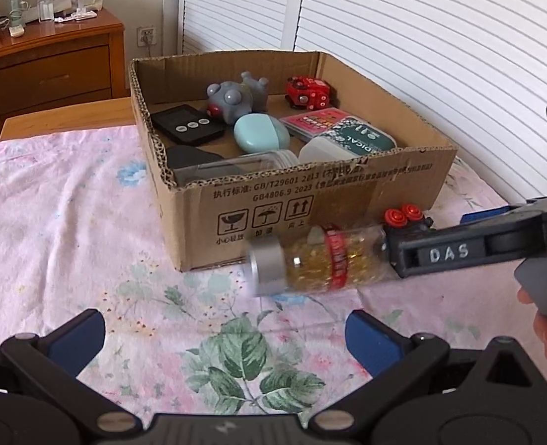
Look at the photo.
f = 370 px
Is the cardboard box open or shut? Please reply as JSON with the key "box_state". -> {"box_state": "open"}
From the camera's point of view, is the bottle seen at column 317, row 259 or the spot seen at column 406, row 222 farther away? Reply in plain English. -> Between the spot seen at column 406, row 222 and the bottle seen at column 317, row 259, the one lying at greater depth is the spot seen at column 406, row 222.
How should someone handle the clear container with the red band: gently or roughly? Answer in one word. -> Gently
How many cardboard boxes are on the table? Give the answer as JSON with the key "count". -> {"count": 1}
